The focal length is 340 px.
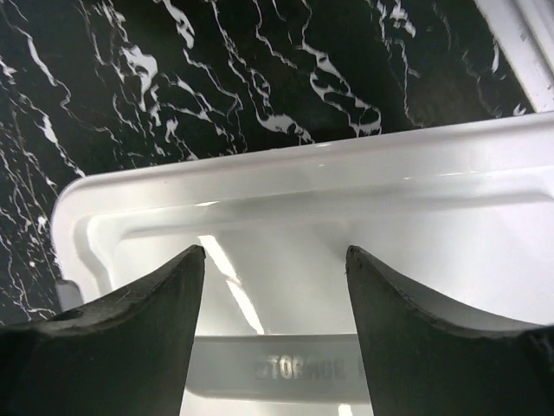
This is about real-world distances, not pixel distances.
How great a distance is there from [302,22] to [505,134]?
208mm

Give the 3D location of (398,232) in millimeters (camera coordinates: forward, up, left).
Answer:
(154, -10, -54)

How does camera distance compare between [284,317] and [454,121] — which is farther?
[454,121]

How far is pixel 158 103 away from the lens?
1.042 ft

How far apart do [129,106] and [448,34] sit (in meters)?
0.286

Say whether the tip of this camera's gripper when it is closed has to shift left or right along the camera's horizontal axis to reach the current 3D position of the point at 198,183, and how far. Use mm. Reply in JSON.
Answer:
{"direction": "left", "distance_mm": 38}

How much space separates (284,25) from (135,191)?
200 mm

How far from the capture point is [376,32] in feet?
0.891

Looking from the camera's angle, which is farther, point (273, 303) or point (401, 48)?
point (401, 48)

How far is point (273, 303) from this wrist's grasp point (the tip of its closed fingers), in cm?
3.8

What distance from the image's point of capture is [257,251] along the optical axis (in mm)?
172

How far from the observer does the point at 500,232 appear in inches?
5.69

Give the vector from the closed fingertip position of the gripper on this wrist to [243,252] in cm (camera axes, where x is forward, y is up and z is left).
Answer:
(2.4, -0.1, 1.7)

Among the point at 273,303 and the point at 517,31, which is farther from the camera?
the point at 517,31

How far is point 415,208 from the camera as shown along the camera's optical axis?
0.151 m

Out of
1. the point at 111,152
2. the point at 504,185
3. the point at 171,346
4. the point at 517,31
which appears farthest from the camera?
the point at 111,152

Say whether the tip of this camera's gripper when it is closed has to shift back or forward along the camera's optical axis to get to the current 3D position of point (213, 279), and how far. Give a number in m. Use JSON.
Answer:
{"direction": "forward", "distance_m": 0.031}

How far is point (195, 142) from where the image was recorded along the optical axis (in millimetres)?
319

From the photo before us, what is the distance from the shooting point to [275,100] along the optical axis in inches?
11.70

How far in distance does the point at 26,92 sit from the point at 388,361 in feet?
1.357

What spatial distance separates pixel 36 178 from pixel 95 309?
0.359 m

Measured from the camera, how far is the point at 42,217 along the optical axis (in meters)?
0.369

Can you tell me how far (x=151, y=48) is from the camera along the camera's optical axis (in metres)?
0.308

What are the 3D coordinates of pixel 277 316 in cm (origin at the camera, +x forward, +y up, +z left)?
(17.5, -5.4, 0.2)

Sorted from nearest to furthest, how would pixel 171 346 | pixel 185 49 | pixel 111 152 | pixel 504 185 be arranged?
pixel 171 346
pixel 504 185
pixel 185 49
pixel 111 152

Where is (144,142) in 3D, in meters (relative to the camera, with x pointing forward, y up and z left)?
(0.328, 0.067, 0.133)

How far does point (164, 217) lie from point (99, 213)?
33 mm
